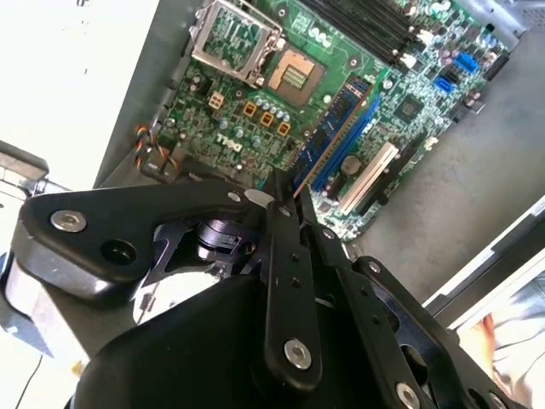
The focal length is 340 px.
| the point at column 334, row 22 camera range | 10.8 inches |
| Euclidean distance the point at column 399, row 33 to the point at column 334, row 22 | 2.3 inches |
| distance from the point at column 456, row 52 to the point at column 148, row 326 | 12.9 inches |
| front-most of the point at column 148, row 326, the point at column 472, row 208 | the point at column 148, row 326 |
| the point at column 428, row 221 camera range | 12.2 inches |
